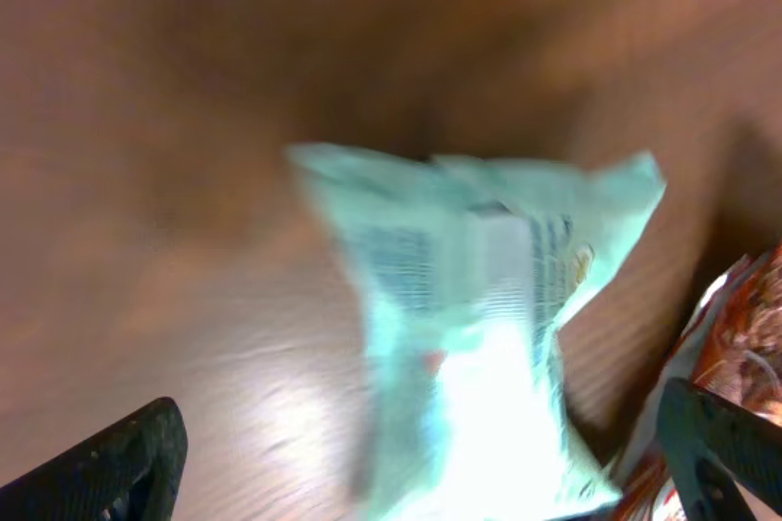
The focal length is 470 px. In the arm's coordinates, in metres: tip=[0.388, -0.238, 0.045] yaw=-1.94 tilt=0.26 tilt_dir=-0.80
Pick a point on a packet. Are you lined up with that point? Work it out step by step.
Packet: at (487, 243)
Going straight down, the gripper lands at: (392, 340)
Gap right in the image: about 0.018 m
Gap up in the image: about 0.036 m
Image right, in the arm's axes = (cos(yaw), sin(yaw)) = (cos(-1.94), sin(-1.94)) = (-0.361, -0.933)
Image up, in the arm's axes = (-sin(yaw), cos(yaw)) = (0.933, -0.361)
Move = gap right * image right + gap up * image up = 0.018 * (-0.361, -0.933) + 0.036 * (0.933, -0.361) = (0.027, -0.030) m
Goal = tip + move = (0.388, -0.238) + (0.027, -0.030) = (0.415, -0.268) m
Distance to move = sqrt(0.027^2 + (-0.030)^2) = 0.040 m
Lined up (within 0.02 m)? 0.040 >= 0.02, so no
